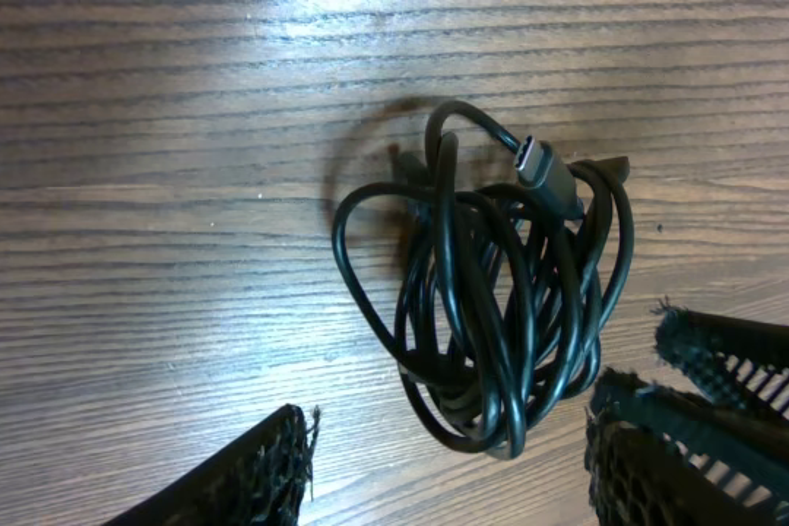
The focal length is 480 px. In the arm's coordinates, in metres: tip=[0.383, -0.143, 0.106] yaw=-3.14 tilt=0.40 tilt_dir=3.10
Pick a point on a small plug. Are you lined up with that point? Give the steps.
Small plug: at (547, 177)
Where the gripper would land: (345, 231)
Offset right in the picture ≈ 0.048 m
Offset up in the picture ≈ 0.034 m
Picture right, in the arm's axes = (cos(yaw), sin(yaw)) = (cos(-3.14), sin(-3.14)) = (-1.000, -0.002)
Picture up, in the arm's axes = (-sin(yaw), cos(yaw)) = (0.002, -1.000)
Move = offset right · picture right + offset up · picture up = 0.048 · (-1.000, -0.002) + 0.034 · (0.002, -1.000) = (-0.048, -0.034) m
Goal = tip + move = (0.383, -0.143) + (-0.048, -0.034) = (0.335, -0.177) m
Distance to move = √((-0.048)² + (-0.034)²) = 0.059 m
Lined up (within 0.02 m)? 0.059 ≥ 0.02, so no
